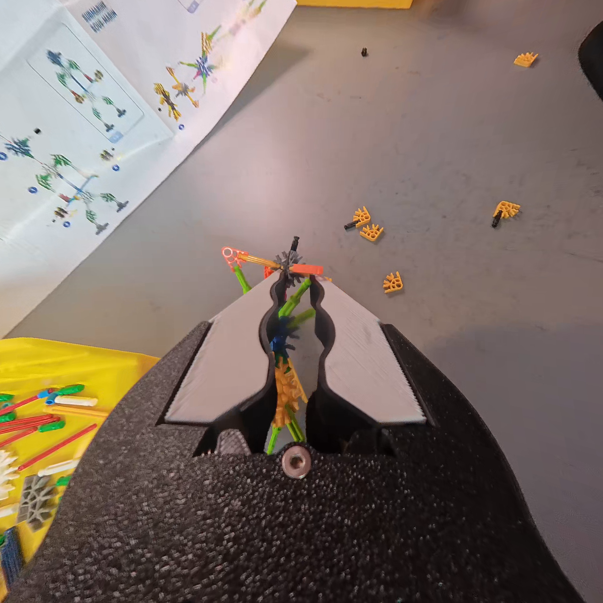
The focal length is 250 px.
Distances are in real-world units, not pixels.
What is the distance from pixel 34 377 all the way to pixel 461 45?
1.564ft

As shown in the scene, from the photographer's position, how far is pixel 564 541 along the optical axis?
146mm

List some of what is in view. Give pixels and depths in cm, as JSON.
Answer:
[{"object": "rod-and-connector model", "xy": [287, 359], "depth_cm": 15.7}]

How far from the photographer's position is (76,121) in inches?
9.34

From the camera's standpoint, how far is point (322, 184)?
0.787 feet

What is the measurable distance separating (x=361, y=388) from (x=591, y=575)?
8.02 inches

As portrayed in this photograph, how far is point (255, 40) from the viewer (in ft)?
0.900

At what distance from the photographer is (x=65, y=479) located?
0.605 ft

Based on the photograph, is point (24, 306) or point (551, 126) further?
point (24, 306)

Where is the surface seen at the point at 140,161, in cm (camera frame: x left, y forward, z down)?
(17.5, 27.5, -15.2)

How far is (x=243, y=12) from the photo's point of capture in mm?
273

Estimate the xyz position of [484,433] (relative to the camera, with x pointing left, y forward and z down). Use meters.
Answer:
(-0.044, 0.061, 0.032)

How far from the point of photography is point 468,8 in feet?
0.910

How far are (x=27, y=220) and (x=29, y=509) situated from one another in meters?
0.249

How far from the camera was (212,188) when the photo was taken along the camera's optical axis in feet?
0.844

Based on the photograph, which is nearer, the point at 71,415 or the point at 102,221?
the point at 71,415

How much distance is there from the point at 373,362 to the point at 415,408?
0.018 m

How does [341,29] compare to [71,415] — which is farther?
[341,29]
